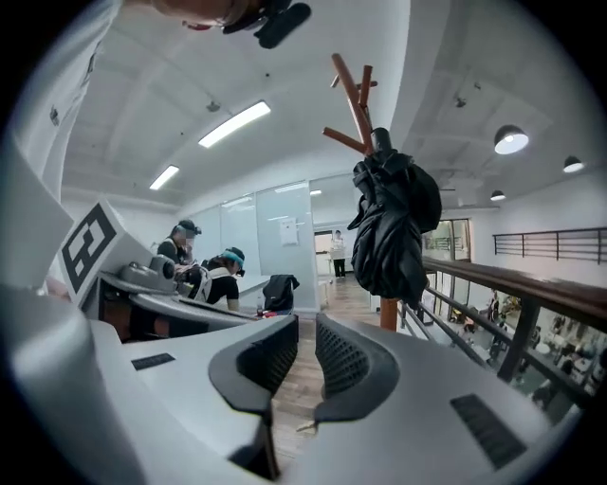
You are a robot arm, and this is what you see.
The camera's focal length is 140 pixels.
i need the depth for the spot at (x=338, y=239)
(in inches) 169.1 inches
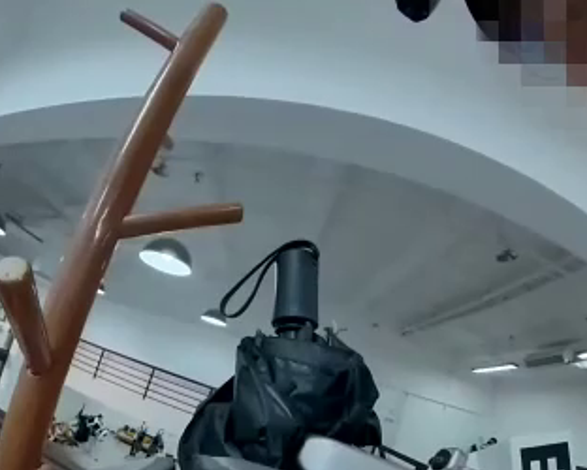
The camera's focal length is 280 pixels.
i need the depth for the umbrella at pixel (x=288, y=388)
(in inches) 6.2 inches
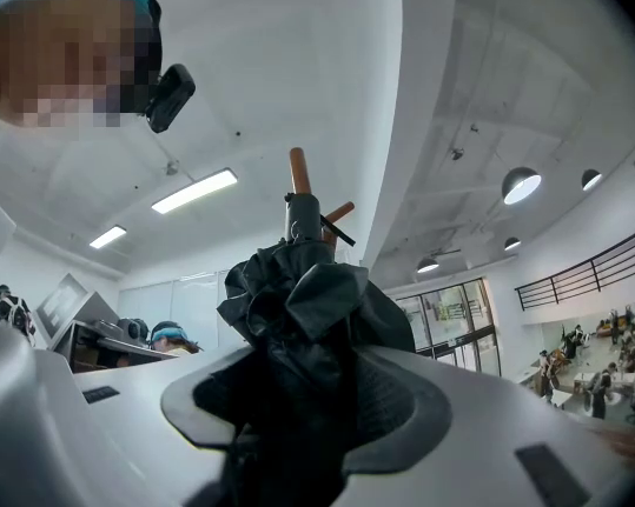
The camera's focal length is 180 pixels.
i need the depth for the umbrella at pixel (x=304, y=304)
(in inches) 3.4 inches
